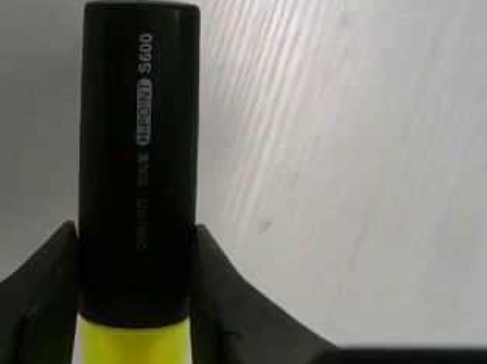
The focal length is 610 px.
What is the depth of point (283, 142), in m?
0.25
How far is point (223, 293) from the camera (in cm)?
10.0
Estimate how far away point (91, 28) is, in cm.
12.7
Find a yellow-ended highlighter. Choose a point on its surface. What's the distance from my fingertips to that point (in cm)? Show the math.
Where the fingertips would meet: at (136, 237), depth: about 14.9 cm
Yellow-ended highlighter: at (139, 44), depth: about 12.3 cm
Ahead = object depth - fingertip depth = 12.3 - 14.9 = -2.6 cm
Right of the fingertips: about 0.2 cm
Down from the fingertips: about -4.2 cm
Total distance = sqrt(ahead^2 + right^2 + down^2) = sqrt((-2.6)^2 + 0.2^2 + (-4.2)^2) = 4.9 cm
